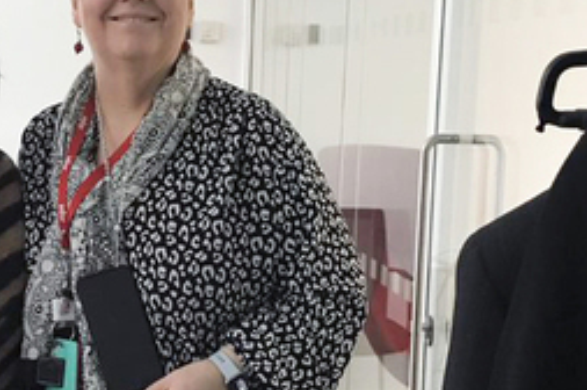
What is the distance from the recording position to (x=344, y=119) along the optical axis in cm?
307

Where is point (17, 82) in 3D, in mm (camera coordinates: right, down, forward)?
(-1237, -505, 5169)

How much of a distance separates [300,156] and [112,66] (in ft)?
1.02

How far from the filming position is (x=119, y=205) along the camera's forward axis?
1.60m

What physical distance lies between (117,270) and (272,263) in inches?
8.6

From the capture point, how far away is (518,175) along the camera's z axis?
194 cm

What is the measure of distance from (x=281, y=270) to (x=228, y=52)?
12.3ft

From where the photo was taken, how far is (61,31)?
17.0ft

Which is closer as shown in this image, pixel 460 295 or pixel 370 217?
pixel 460 295

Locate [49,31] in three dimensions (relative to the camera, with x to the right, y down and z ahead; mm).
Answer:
(-1090, -731, 5186)

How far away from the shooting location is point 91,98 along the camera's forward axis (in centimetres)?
176

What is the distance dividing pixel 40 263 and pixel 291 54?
236 centimetres

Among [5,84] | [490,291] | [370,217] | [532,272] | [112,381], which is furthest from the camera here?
[5,84]

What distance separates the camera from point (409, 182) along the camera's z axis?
8.26ft

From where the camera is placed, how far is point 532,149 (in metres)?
1.88

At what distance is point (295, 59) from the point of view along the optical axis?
382cm

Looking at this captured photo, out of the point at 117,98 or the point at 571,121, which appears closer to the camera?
the point at 571,121

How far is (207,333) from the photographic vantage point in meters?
1.62

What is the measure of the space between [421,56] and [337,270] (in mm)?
892

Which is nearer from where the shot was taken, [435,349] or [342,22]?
[435,349]

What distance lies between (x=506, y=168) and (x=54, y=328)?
2.69 feet

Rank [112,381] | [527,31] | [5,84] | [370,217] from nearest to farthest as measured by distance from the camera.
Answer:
1. [112,381]
2. [527,31]
3. [370,217]
4. [5,84]

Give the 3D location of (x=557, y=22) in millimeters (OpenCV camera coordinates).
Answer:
(397, -259, 1812)
